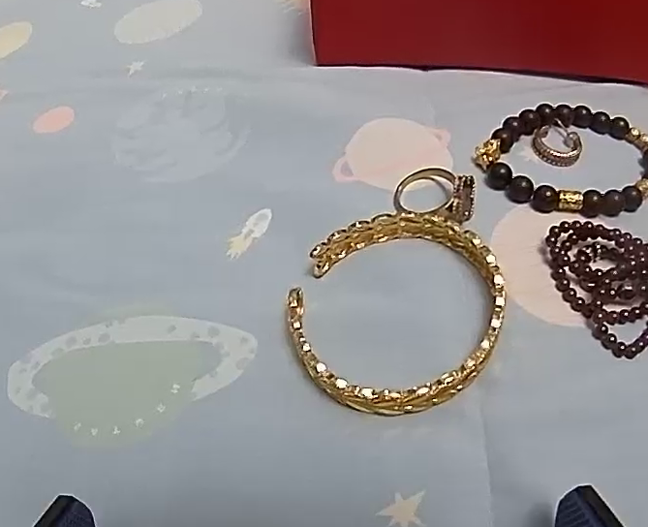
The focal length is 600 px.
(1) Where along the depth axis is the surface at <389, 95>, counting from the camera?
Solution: approx. 21.7 centimetres
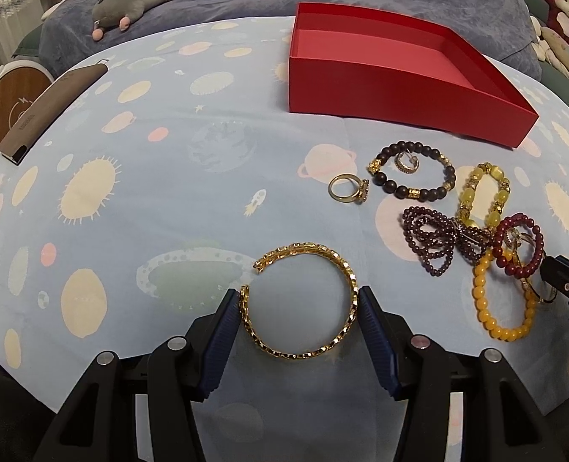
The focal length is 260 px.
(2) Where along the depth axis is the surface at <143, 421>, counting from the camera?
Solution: approx. 9.4 centimetres
